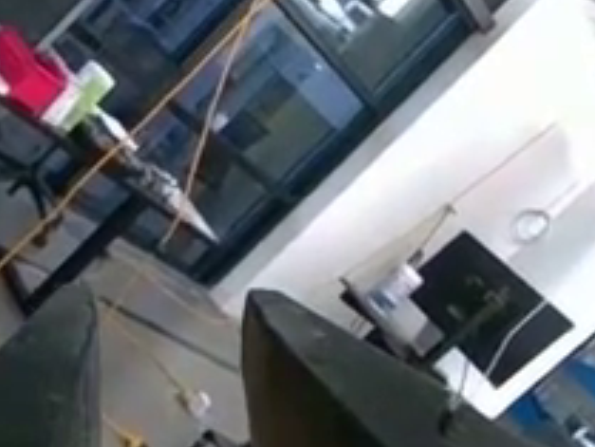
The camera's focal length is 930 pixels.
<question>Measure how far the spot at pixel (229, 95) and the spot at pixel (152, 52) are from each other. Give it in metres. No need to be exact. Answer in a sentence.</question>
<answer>The Euclidean distance from the spot at pixel (229, 95) to the spot at pixel (152, 52) measures 0.5 m.</answer>
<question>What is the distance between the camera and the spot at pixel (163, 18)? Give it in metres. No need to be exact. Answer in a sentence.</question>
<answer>In camera coordinates, the spot at pixel (163, 18) has a depth of 4.3 m.</answer>
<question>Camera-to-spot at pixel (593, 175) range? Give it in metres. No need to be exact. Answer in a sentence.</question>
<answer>The distance between the lens and the spot at pixel (593, 175) is 4.9 m.</answer>
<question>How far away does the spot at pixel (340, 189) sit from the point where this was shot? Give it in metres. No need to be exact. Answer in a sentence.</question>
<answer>The image puts the spot at pixel (340, 189) at a depth of 5.1 m.</answer>
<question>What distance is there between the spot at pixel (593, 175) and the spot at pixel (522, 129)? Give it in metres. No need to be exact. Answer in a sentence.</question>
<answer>The spot at pixel (593, 175) and the spot at pixel (522, 129) sit about 0.4 m from each other.</answer>
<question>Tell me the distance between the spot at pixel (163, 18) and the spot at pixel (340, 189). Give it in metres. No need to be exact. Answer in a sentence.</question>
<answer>Between the spot at pixel (163, 18) and the spot at pixel (340, 189), the distance is 1.4 m.</answer>
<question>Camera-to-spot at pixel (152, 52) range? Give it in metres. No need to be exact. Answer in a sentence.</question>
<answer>Judging by eye, the spot at pixel (152, 52) is 4.3 m from the camera.</answer>
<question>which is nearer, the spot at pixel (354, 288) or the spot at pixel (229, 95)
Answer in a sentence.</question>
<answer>For the spot at pixel (354, 288) versus the spot at pixel (229, 95), closer to the camera is the spot at pixel (354, 288).</answer>
